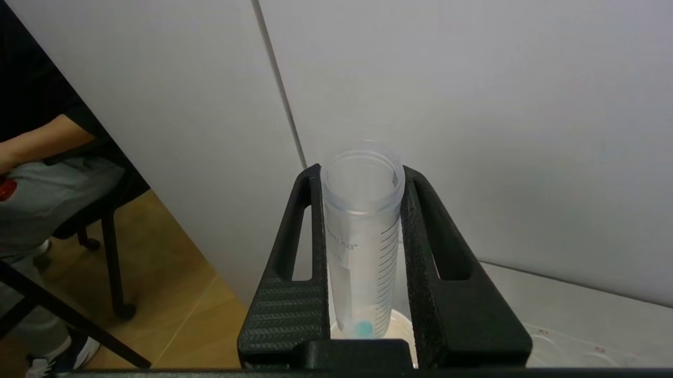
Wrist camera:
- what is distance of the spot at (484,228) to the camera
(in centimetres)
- Approx. 36.2 centimetres
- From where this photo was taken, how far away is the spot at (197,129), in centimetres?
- Approx. 46.1 centimetres
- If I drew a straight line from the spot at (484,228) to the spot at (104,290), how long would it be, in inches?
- Approx. 64.1 inches
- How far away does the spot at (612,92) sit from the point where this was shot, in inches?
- Approx. 8.7 inches
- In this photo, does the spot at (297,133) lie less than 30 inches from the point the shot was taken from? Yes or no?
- Yes
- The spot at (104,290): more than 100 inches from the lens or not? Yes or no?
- No
